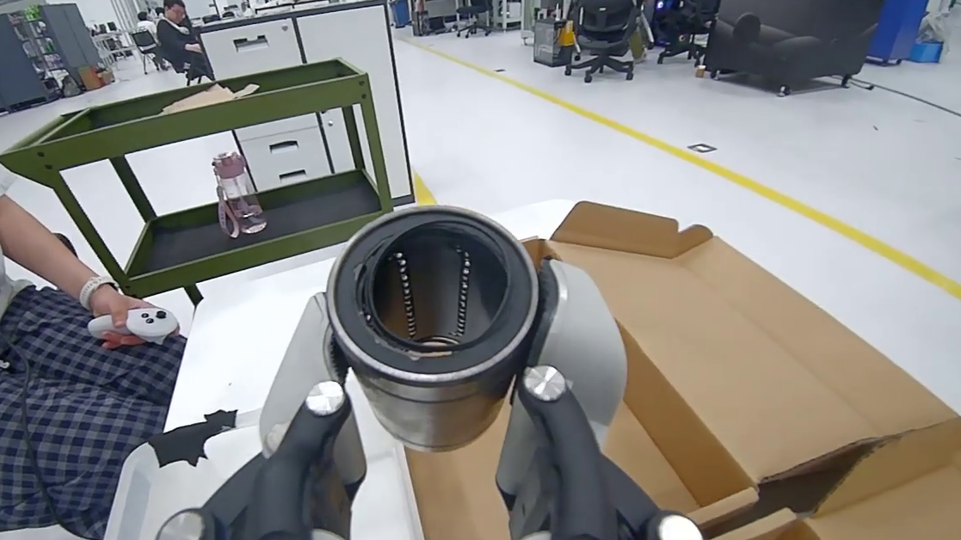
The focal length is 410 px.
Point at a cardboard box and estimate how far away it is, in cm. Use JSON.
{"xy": [756, 409], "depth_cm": 30.0}
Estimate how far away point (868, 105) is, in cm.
275.6
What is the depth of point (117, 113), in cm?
97.6
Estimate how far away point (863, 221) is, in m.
1.588
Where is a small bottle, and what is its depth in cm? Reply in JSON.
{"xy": [240, 207], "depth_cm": 113.0}
